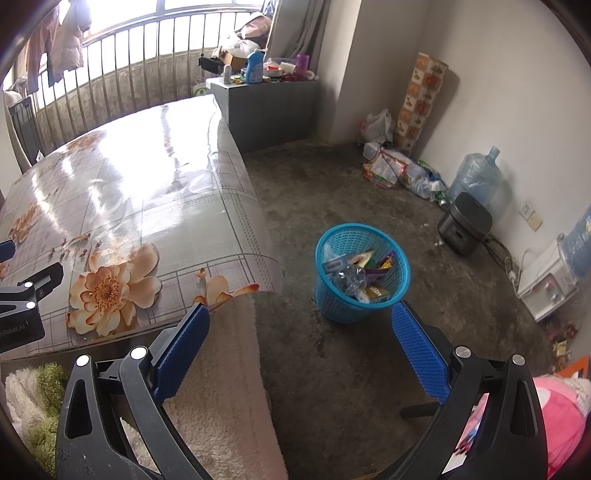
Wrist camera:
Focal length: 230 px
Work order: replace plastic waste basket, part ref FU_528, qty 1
Query: What is the distance between the camera and pixel (300,401)?
Result: roughly 48.3 centimeters
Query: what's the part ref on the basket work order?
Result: The part ref is FU_528.
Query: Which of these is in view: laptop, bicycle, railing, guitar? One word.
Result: Railing
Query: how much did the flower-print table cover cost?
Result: Can't tell the price from a photo.
Query: Depth estimate for the bare concrete floor at (332,369), please.
Result: roughly 54.7 centimeters
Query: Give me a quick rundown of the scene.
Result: It's a lived-in room with a bare grey floor, a table under a shiny flower-print cover on the left, and a blue basket of rubbish in the middle. Large clear water bottles and a black bin sit by the right wall, and a railing with clothes hanging near it lets in bright light at the back. Black gripper arms with blue pads show at the bottom.
